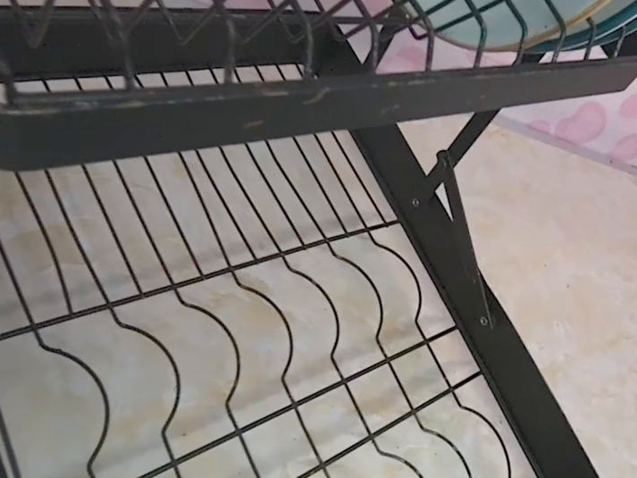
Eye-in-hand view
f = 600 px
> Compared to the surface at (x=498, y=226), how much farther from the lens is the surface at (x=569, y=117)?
About 117 mm
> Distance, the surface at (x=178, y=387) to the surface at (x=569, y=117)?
About 505 mm
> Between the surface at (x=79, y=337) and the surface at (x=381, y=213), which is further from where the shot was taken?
The surface at (x=381, y=213)
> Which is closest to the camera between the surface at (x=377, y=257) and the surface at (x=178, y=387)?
The surface at (x=178, y=387)
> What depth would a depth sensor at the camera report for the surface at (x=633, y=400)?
About 477 mm
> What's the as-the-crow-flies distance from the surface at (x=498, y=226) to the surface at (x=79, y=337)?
About 340 mm
